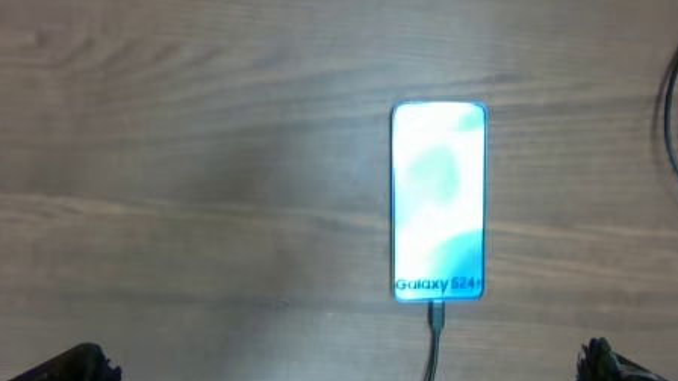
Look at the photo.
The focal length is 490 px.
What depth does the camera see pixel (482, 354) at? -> From where the picture was taken, pixel (482, 354) is about 408 mm away.
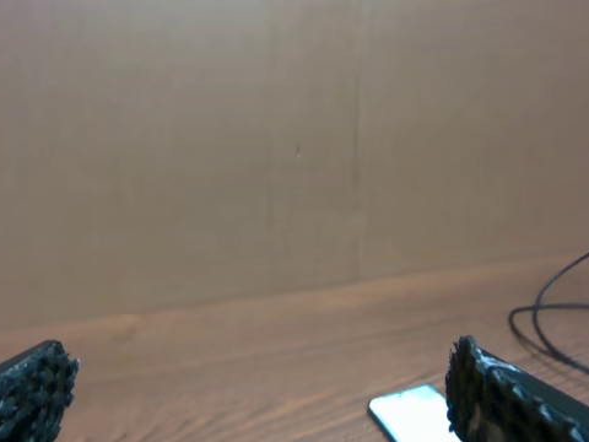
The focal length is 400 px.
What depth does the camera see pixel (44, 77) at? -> From where the picture was taken, pixel (44, 77) is about 507 mm away.
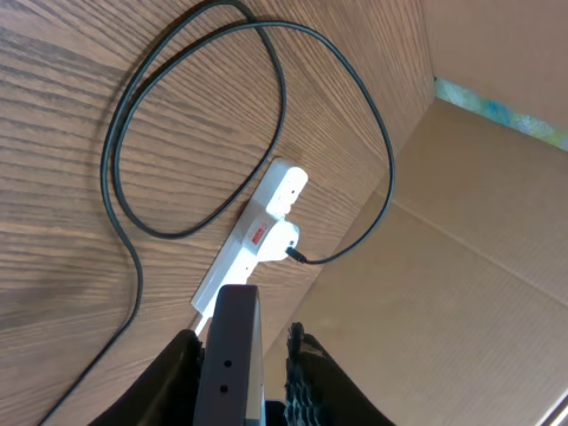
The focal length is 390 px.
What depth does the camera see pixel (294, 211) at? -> From where the picture was taken, pixel (294, 211) is about 544 mm away.
